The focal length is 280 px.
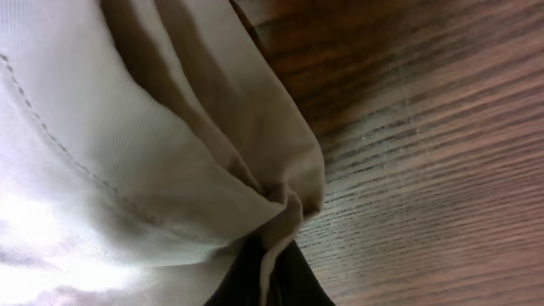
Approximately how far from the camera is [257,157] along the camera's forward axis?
78 millimetres

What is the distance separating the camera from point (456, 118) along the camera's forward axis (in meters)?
0.072

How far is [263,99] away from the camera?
7.0cm

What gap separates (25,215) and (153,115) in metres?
0.070

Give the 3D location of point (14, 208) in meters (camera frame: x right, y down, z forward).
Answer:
(-0.089, 0.020, 0.096)

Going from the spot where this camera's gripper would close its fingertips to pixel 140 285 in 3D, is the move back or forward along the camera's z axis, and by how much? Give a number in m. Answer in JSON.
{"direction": "forward", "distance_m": 0.027}

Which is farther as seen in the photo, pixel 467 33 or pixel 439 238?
pixel 439 238

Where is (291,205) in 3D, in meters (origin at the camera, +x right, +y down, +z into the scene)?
(0.007, 0.017, 0.086)

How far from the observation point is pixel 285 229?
8.6 cm

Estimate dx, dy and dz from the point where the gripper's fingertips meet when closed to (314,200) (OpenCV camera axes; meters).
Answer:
(0.015, -0.020, -0.007)

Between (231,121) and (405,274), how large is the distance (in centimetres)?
9.7

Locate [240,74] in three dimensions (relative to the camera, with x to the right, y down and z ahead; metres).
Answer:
(-0.007, -0.019, 0.066)

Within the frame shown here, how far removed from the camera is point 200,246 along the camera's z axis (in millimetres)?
98

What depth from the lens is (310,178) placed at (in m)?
0.083

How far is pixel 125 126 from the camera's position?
73mm

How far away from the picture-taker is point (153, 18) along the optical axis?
0.199 ft

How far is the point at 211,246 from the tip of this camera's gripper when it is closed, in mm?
21

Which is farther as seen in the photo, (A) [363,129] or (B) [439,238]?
(B) [439,238]

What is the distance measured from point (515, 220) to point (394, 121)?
0.204 feet

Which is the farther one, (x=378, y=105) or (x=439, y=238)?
(x=439, y=238)

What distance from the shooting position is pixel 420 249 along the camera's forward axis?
10.3 centimetres

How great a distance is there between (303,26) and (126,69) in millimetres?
44

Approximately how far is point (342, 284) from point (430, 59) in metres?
0.097

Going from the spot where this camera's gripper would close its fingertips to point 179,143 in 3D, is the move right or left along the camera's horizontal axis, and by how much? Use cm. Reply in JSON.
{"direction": "left", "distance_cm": 2.4}
